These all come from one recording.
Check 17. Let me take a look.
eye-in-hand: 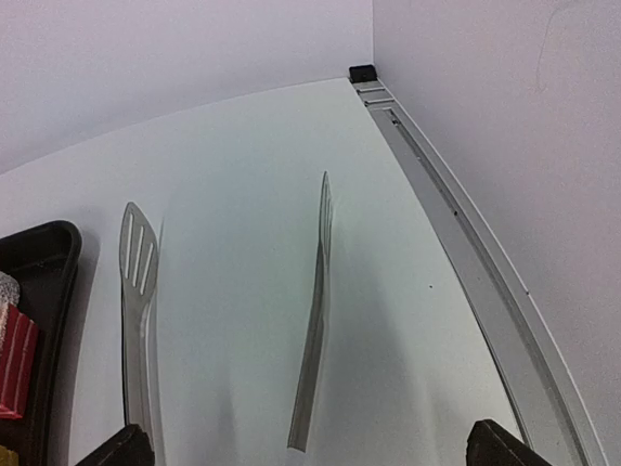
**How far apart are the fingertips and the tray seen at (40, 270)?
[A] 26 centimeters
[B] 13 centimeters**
A

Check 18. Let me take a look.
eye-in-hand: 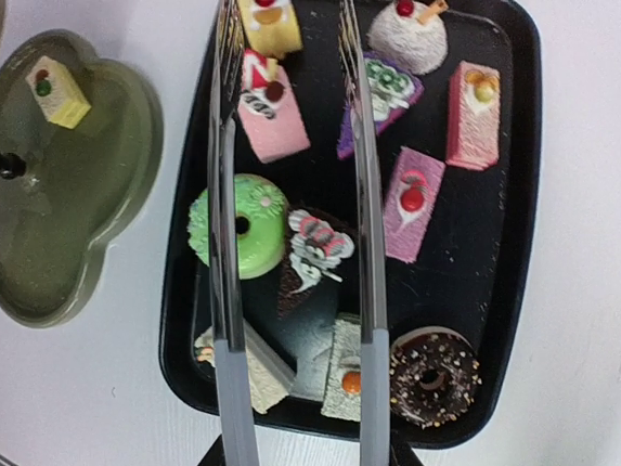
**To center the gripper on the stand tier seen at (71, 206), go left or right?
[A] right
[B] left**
B

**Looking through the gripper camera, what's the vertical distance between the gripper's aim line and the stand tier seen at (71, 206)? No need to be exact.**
up 1 centimeter

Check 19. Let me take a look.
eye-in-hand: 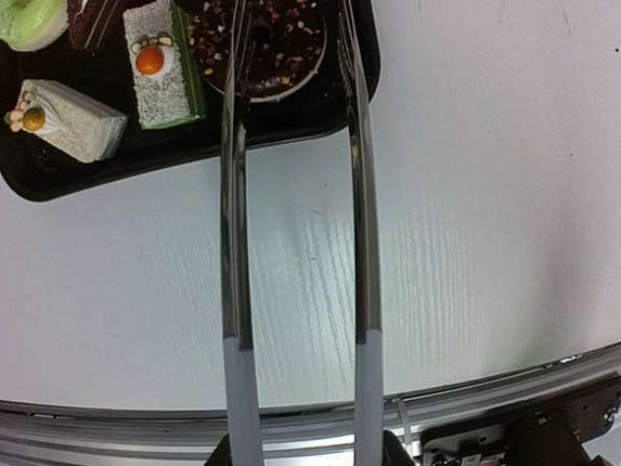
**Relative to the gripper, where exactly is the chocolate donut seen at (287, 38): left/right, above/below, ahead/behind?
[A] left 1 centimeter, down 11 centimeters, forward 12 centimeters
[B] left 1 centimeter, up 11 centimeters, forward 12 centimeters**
B

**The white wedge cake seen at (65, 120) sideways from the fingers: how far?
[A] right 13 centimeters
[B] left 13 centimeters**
B

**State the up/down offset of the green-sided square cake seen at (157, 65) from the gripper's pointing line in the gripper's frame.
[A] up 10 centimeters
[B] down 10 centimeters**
A

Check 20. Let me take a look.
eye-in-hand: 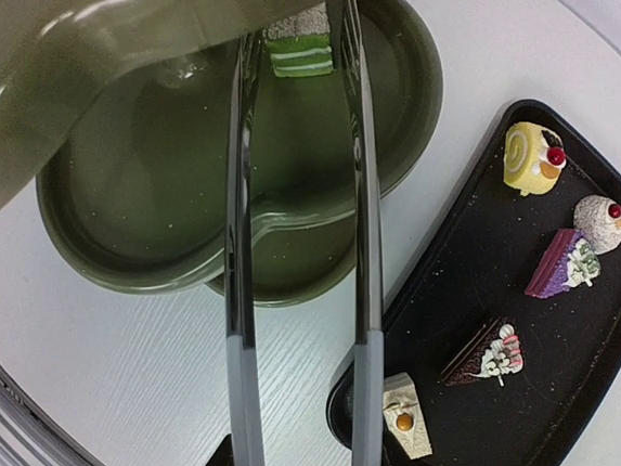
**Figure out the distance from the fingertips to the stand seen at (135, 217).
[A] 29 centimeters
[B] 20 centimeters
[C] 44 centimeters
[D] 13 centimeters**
D

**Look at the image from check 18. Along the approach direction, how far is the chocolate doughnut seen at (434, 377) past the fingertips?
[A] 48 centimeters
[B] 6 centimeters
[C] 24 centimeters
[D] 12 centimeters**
D

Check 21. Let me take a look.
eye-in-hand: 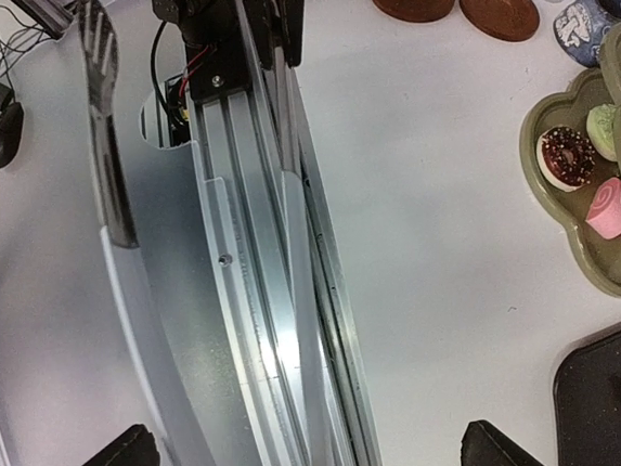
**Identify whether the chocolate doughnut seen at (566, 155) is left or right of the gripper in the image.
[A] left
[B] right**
B

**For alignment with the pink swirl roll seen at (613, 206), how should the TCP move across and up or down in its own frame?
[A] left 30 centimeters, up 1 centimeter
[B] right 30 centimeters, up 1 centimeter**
B

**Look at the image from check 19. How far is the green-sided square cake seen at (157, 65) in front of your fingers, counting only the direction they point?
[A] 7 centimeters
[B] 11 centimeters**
B

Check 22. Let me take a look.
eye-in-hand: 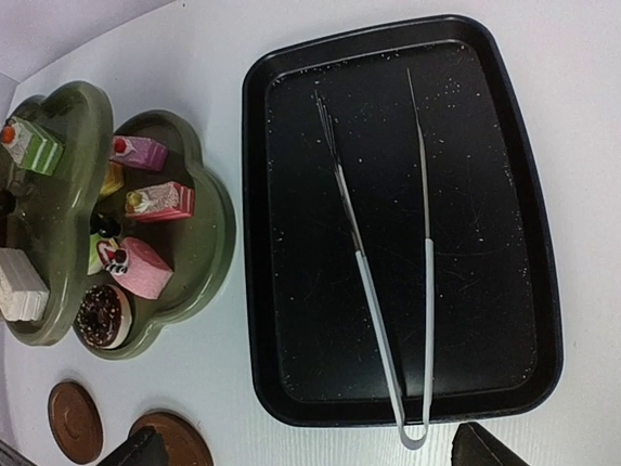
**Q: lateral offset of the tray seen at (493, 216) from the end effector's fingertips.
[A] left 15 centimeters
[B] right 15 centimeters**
B

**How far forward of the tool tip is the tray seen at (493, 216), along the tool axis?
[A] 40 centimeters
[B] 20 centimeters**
B

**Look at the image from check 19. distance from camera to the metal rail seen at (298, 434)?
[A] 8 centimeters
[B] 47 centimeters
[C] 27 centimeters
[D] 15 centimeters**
C

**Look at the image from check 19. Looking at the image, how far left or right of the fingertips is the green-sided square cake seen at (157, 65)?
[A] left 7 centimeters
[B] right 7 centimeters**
A

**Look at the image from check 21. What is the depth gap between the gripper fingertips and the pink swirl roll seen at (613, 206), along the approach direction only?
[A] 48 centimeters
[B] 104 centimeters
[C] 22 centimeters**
C

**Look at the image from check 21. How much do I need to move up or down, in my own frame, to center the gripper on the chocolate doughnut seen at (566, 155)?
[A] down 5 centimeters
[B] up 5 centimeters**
B

